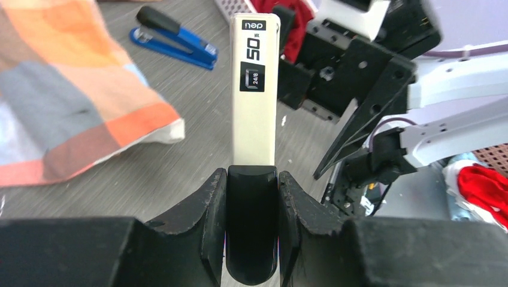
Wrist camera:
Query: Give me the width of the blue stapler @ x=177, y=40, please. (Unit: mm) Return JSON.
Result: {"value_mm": 60}
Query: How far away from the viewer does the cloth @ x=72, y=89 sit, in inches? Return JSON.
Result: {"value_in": 11.5}
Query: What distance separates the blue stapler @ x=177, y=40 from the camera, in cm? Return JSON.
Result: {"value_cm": 44.1}
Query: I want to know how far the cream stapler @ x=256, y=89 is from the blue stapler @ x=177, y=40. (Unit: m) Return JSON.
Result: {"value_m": 0.373}
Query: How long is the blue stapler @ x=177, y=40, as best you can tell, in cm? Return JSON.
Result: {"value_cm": 13.5}
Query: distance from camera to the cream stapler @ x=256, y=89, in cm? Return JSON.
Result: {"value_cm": 12.7}
